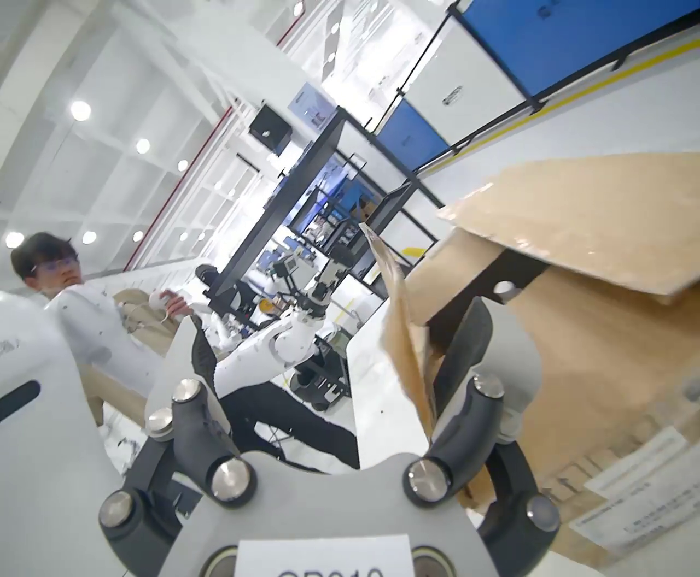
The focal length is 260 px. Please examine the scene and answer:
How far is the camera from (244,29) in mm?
3294

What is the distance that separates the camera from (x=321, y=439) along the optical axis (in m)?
1.022

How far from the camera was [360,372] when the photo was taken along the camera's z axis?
68.2cm

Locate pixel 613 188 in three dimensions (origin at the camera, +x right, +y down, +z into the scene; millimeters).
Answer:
(196, -73, 170)

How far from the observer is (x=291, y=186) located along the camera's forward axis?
3.016 feet

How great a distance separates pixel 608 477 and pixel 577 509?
0.036 meters

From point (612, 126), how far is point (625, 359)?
2.019 metres

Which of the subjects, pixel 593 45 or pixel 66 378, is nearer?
pixel 66 378

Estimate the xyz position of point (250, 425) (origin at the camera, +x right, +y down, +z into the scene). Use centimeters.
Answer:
(-30.1, 46.2, 90.4)

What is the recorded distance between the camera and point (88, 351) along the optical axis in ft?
1.653

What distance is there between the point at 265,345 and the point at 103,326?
1.039 feet

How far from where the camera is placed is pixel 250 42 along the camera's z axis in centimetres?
335.2

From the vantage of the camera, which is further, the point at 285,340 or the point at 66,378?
the point at 285,340

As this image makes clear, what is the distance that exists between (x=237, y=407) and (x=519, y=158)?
2428mm

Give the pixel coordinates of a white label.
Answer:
(634,491)

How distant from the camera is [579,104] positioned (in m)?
1.648

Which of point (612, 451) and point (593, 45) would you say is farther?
point (593, 45)

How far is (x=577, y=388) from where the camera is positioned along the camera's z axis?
13.5 centimetres
